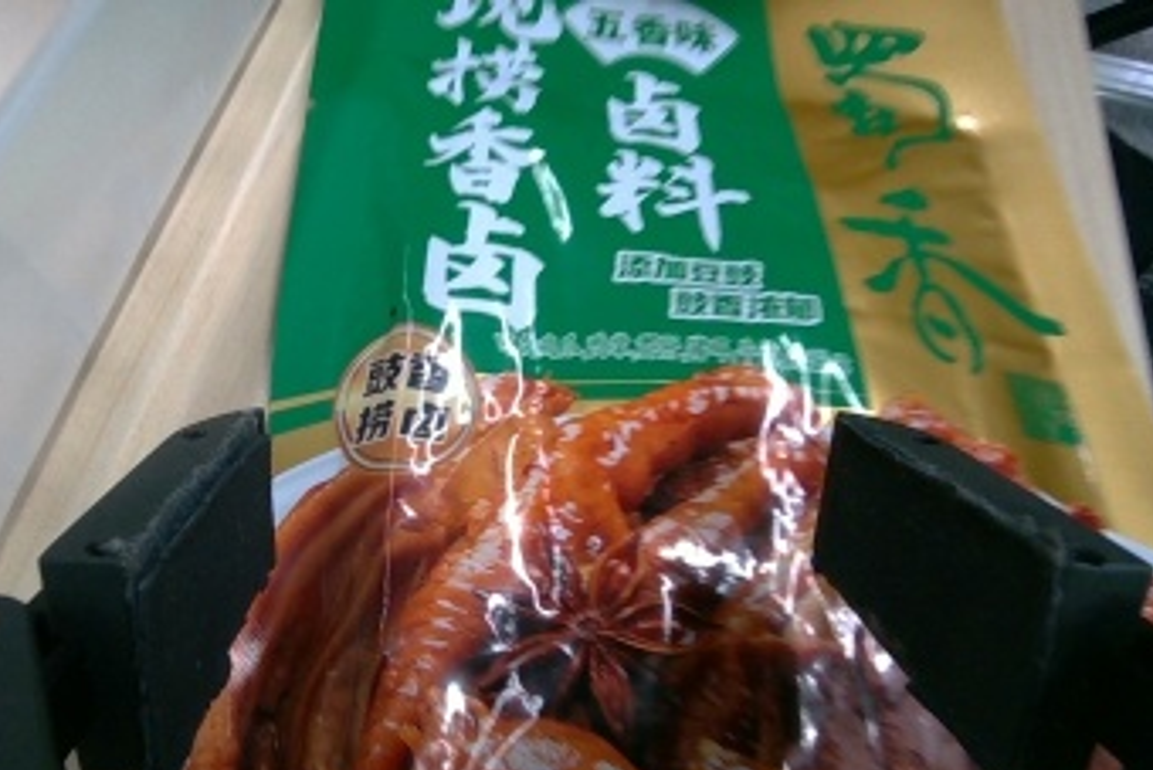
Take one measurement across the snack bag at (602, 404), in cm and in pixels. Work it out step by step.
Physical size ≈ 16.0 cm
Endpoints: (271, 403), (1146, 408)
Apparent size = √((1146 - 271)² + (408 - 403)²) = 875 px
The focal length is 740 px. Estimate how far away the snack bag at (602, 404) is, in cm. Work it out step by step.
Depth = focal length × physical size / apparent size = 740 × 16.0 / 875 = 13.5 cm
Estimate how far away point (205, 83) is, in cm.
16.2
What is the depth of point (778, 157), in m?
0.15
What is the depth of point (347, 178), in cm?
14.9
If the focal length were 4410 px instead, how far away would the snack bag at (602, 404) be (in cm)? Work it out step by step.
Depth = focal length × physical size / apparent size = 4410 × 16.0 / 875 = 80.6 cm
